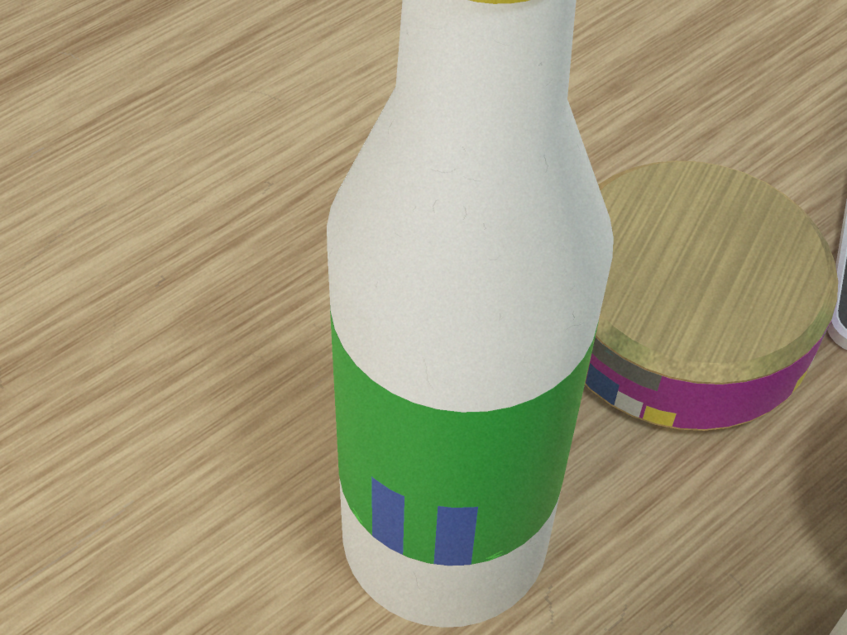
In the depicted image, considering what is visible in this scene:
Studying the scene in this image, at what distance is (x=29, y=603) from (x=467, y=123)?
219 mm

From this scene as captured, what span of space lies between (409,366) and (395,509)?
0.065 metres

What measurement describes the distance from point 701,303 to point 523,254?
160 millimetres

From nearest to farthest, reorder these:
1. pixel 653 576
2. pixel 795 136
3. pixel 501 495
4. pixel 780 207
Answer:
pixel 501 495 → pixel 653 576 → pixel 780 207 → pixel 795 136

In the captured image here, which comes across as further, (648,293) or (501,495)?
(648,293)

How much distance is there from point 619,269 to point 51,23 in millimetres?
245

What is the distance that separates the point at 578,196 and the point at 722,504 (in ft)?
0.571

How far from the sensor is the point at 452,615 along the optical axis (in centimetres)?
37.7

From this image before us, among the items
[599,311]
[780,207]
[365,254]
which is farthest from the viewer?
[780,207]

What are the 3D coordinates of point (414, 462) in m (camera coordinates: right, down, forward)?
(-0.002, 0.033, 0.311)

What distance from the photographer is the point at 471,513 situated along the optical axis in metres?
0.327

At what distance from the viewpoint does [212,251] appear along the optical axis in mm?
458

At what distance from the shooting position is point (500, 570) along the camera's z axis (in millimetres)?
360

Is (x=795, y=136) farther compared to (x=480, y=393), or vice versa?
(x=795, y=136)

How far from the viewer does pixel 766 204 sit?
0.429 metres

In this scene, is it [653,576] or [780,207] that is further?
[780,207]

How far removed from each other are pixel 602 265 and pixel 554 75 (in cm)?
5.4

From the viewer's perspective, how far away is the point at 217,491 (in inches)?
15.99

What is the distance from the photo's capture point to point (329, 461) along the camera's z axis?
41.3 centimetres

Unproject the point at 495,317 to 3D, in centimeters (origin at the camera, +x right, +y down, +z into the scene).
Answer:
(1.4, 0.0, 26.7)

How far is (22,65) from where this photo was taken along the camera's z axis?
505 millimetres

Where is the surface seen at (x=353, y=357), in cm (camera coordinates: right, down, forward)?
(-1.5, 0.9, 29.5)

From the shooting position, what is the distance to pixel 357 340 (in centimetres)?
28.7
